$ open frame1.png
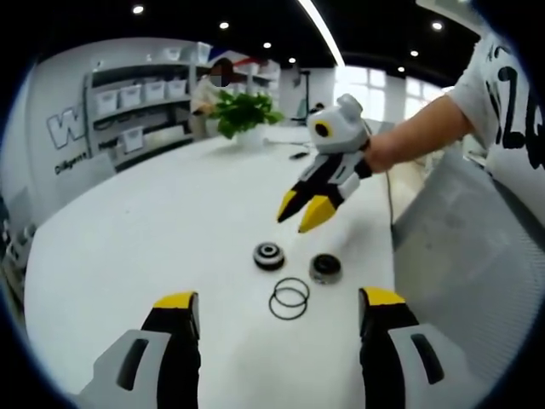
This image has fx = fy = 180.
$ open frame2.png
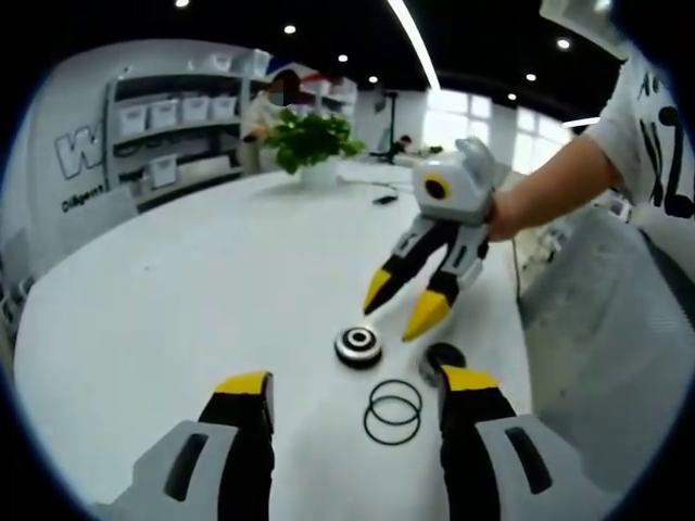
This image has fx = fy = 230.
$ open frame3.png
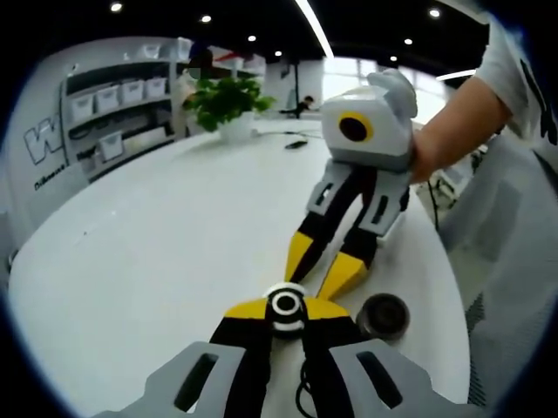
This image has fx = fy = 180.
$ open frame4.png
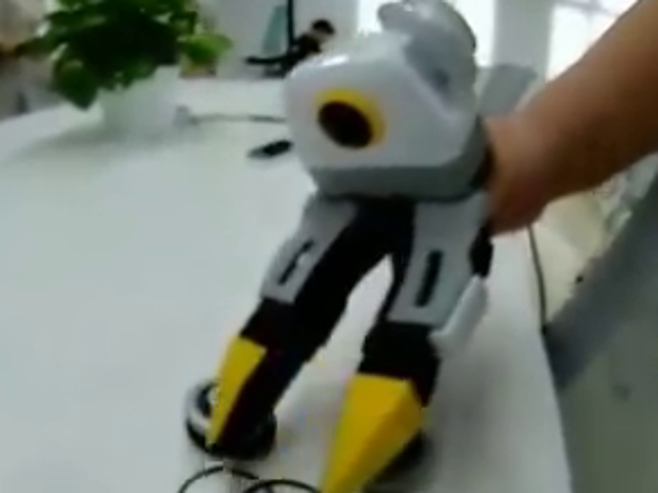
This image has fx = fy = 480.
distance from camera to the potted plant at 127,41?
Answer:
2.2 feet
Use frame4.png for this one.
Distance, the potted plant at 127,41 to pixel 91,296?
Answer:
1.8 feet
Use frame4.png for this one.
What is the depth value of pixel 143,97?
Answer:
2.5 feet
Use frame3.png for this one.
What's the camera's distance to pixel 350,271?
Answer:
0.4 feet
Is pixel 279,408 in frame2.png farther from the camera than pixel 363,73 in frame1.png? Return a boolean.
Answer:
false
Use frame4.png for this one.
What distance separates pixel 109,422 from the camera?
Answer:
0.7 feet
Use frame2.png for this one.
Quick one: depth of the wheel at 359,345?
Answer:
0.6 feet
